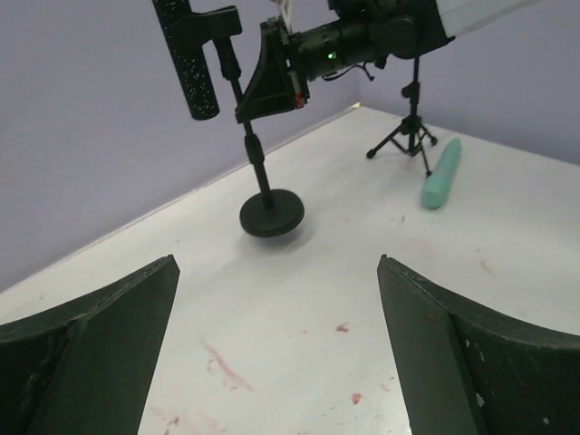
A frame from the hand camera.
how far away is pixel [259, 301] from the camera in this shot
Answer: 52.5 cm
What's the straight distance from pixel [201, 214] over to pixel [421, 111]?
Answer: 61.3 cm
please estimate depth for pixel [270, 389]
Answer: 42.1 cm
